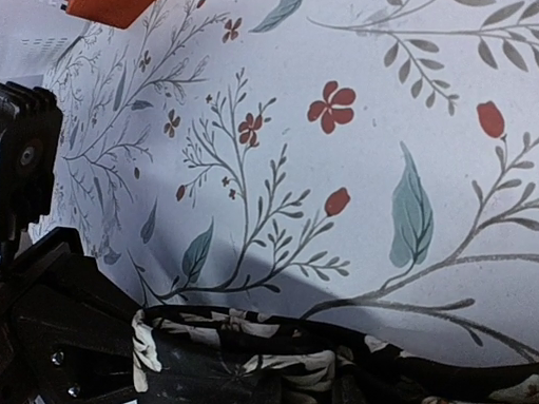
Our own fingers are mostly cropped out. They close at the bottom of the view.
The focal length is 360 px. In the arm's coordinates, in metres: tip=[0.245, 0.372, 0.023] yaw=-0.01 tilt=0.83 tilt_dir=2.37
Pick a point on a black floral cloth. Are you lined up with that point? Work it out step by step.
Black floral cloth: at (241, 386)
Going straight down, the gripper lands at: (332, 376)
Offset right in the picture ≈ -0.007 m
Offset up in the picture ≈ 0.005 m (measured parallel to the ground, though from here the point appears below the landing spot)
Picture right, in the arm's axes = (cos(yaw), sin(yaw)) = (cos(-0.01), sin(-0.01)) = (1.000, -0.010)
Picture up, in the arm's axes = (-sin(yaw), cos(yaw)) = (0.010, 1.000)
Move = offset right * picture right + offset up * picture up = -0.007 * (1.000, -0.010) + 0.005 * (0.010, 1.000) = (-0.007, 0.005) m
New position = tip + move = (0.245, 0.372) + (-0.007, 0.005) = (0.238, 0.377) m
Distance to move = sqrt((-0.007)^2 + 0.005^2) = 0.009 m
Lined up (within 0.02 m)? 0.009 < 0.02, so yes
